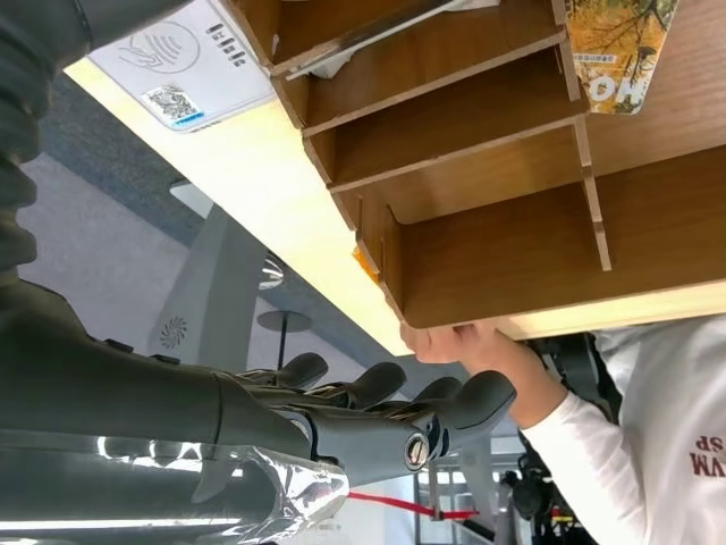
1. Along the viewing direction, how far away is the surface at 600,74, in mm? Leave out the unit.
201
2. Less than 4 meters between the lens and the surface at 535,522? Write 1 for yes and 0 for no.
1
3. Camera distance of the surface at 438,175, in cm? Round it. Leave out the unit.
24
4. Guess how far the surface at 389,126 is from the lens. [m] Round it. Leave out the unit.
0.21
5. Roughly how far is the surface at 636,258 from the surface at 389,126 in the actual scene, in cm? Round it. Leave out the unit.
12
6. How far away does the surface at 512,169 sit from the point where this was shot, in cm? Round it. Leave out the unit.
23
